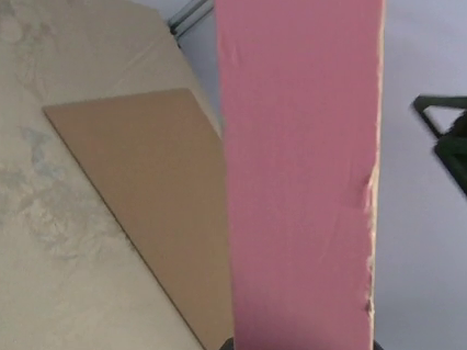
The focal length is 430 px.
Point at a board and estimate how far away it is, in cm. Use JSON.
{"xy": [300, 12], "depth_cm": 5.8}
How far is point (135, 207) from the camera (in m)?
0.508
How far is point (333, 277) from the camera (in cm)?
6.5
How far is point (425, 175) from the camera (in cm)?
76.1
